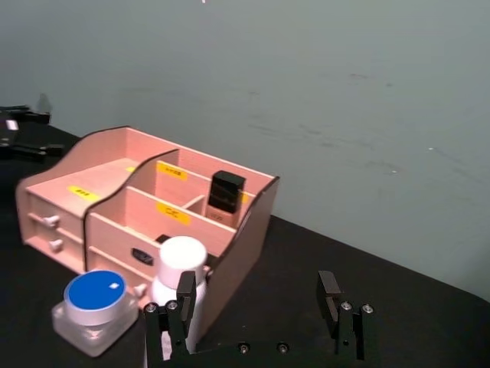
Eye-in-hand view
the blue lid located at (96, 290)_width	2.1 inches
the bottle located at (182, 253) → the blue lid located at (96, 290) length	4.9 inches
